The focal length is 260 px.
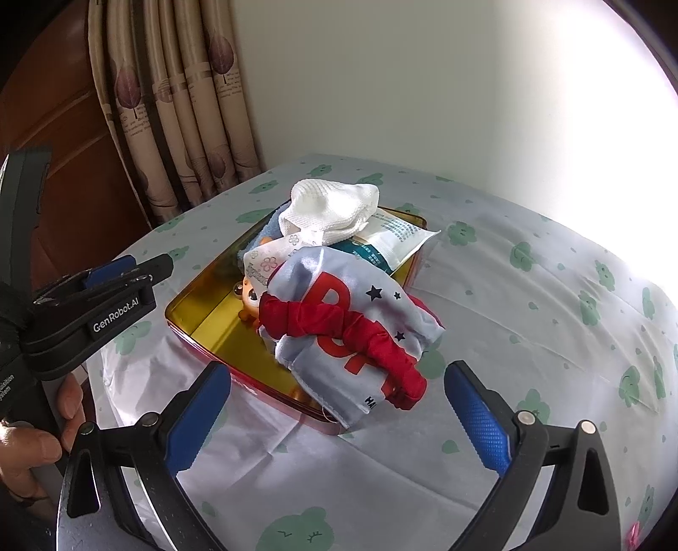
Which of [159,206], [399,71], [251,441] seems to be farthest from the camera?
[159,206]

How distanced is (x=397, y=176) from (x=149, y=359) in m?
0.50

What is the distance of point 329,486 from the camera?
0.14m

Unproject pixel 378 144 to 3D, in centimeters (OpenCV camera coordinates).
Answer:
(8.9, -31.3, 50.3)

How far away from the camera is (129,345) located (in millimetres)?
221

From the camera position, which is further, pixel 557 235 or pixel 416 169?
pixel 416 169

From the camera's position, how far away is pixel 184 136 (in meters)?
0.58

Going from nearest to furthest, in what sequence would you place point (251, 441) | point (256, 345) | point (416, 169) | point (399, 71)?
1. point (251, 441)
2. point (256, 345)
3. point (399, 71)
4. point (416, 169)

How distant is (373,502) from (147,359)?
0.806 ft

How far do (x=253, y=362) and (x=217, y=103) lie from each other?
2.603ft

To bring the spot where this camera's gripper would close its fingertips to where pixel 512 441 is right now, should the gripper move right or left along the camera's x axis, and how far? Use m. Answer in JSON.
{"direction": "right", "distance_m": 0.048}

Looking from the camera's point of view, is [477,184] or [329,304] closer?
[329,304]

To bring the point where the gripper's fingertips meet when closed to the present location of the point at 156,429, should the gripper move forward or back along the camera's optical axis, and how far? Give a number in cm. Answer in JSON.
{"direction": "back", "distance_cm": 7.3}

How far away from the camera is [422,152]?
0.45 m

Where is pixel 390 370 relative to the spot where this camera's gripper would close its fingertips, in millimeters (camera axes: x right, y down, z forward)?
(28, 8, 7)

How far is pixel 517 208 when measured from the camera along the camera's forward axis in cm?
37.3

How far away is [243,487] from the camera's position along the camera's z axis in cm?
14.1

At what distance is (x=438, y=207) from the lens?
0.39 m

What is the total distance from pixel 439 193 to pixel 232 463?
47.4 cm

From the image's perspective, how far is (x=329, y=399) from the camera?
13.2cm

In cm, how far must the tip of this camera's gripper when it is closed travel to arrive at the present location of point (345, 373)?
1.2

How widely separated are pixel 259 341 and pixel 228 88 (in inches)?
30.30

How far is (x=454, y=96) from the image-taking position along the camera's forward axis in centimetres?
33.2

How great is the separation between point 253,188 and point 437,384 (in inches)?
19.17

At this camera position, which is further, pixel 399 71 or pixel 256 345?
pixel 399 71

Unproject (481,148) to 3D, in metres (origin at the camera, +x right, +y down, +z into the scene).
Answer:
(0.257, -0.251, 0.366)

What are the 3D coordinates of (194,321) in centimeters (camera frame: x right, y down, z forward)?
(-14.2, 3.3, 23.0)
